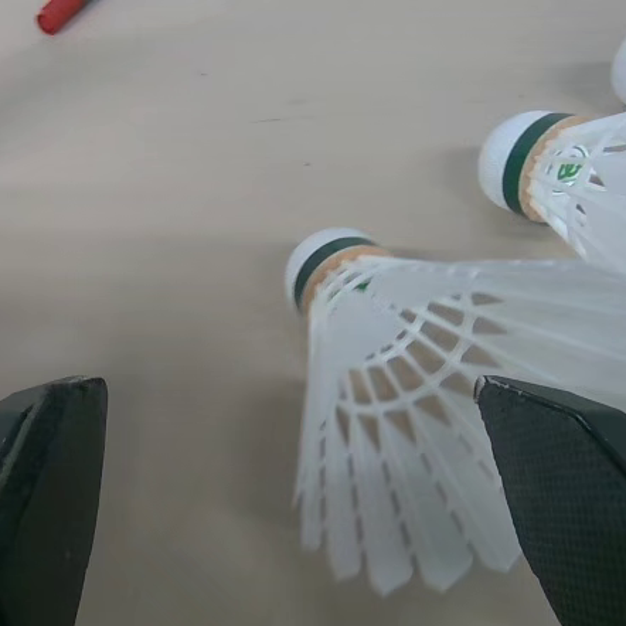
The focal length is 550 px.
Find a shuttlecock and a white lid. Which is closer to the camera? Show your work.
Shuttlecock: pixel (397, 487), depth: about 11.4 cm
White lid: pixel (497, 148), depth: about 15.9 cm
Comparison: 11.4 < 15.9
Answer: shuttlecock
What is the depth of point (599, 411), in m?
0.073
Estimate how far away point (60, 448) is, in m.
0.073
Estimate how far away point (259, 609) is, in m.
0.103
